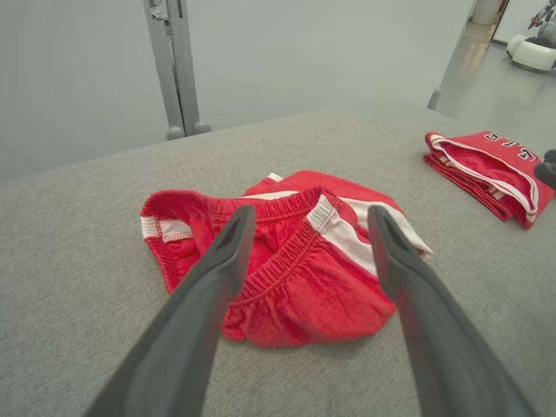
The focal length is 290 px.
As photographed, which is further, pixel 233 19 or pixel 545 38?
pixel 545 38

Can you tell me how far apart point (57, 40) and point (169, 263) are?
0.506m

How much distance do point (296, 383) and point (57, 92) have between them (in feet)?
2.067

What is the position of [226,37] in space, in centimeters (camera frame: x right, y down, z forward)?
(-11.5, -38.1, 61.7)

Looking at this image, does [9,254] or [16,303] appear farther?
[9,254]

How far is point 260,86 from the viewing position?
0.734 m

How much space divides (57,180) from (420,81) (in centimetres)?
120.0

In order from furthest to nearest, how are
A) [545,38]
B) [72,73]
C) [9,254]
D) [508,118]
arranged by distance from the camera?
[545,38], [508,118], [72,73], [9,254]

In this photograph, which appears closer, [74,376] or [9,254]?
[74,376]

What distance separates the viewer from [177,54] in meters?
0.594

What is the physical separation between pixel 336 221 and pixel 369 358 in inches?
4.07

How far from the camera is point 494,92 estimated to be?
1991 mm

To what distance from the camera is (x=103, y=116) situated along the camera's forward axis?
0.591m

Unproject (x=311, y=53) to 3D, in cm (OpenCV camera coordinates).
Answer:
(9.3, -42.4, 74.7)

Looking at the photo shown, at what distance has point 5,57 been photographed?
1.496 feet

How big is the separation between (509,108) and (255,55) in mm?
2047

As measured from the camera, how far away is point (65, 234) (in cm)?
26.5

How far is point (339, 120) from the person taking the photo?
48.7cm

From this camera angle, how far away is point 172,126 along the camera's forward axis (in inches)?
26.98

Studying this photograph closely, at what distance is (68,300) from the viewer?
0.720 ft

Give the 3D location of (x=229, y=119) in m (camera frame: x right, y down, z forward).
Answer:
(-0.126, -0.238, 0.748)

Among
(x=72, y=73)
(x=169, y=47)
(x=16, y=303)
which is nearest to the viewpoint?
(x=16, y=303)

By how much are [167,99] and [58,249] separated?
19.03 inches
